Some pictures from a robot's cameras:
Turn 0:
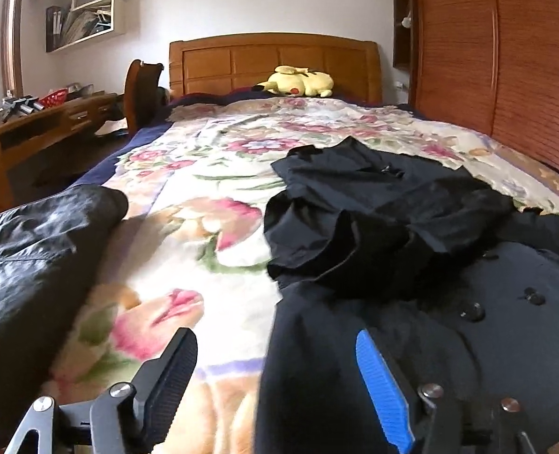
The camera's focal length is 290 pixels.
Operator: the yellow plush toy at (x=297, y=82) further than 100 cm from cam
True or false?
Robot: True.
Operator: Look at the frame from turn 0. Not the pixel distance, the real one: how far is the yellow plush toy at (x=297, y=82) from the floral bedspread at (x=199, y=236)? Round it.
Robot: About 146 cm.
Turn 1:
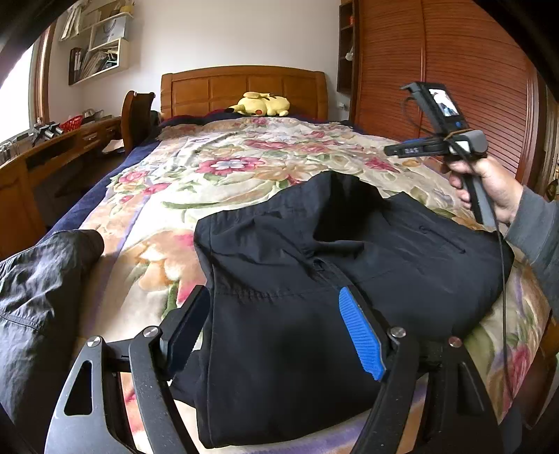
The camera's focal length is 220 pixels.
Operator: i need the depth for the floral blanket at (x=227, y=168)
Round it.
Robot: About 57 cm.
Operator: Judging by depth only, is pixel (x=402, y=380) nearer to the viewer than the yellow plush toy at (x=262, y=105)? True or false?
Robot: True.
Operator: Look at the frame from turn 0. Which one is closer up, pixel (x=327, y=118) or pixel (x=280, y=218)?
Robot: Pixel (x=280, y=218).
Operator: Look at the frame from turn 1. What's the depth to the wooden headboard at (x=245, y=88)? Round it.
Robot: About 138 cm.
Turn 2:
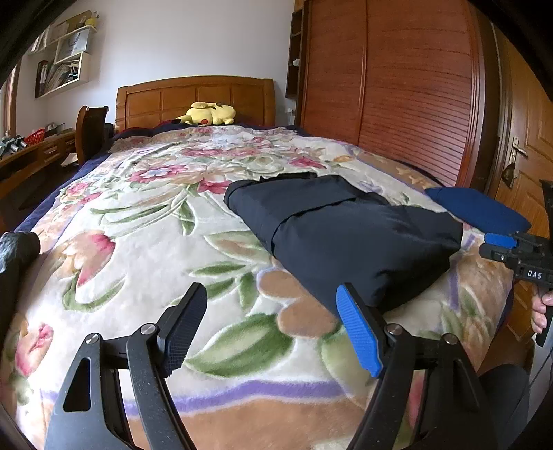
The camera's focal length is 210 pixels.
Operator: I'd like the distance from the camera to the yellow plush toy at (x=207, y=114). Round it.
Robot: About 132 cm.
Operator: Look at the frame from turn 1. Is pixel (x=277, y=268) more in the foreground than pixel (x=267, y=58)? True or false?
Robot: True.
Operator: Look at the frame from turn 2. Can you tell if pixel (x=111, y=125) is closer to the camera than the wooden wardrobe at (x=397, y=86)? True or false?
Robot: False.
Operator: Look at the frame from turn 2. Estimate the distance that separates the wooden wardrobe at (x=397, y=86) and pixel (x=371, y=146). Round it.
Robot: About 37 cm.
